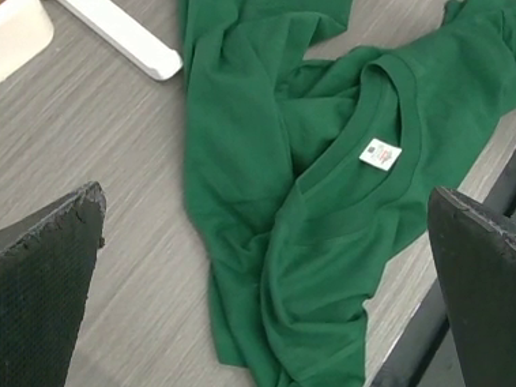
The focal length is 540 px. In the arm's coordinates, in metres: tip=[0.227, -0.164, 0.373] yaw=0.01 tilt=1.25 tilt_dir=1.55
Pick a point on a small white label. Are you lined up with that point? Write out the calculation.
Small white label: pixel (380, 153)
Where the gripper would land if it went straight down: (243, 291)
Offset right in the picture ~ 0.124 m
Offset up in the picture ~ 0.123 m
Picture right, in the arm's axes = (cos(yaw), sin(yaw)) = (cos(0.01), sin(0.01)) = (1.000, 0.010)
Picture up, in the arm's axes = (-sin(yaw), cos(yaw)) = (-0.010, 1.000)
Move = offset right * picture right + offset up * picture up = 0.124 * (1.000, 0.010) + 0.123 * (-0.010, 1.000) = (0.123, 0.124) m
Target = tip + move = (0.227, -0.164) + (0.123, 0.124) = (0.350, -0.040) m
Length of the move = sqrt(0.123**2 + 0.124**2) = 0.175 m
Lined up (within 0.02 m)? 0.175 >= 0.02, so no
